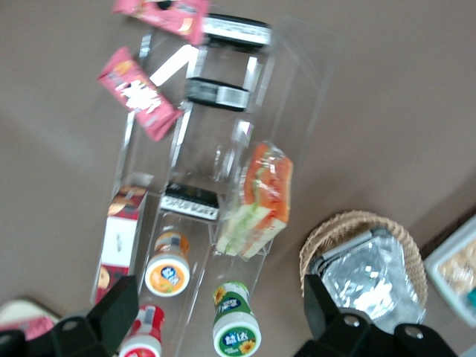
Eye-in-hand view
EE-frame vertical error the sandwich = up 21 mm
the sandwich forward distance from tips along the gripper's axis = 113 mm
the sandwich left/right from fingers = right 27 mm
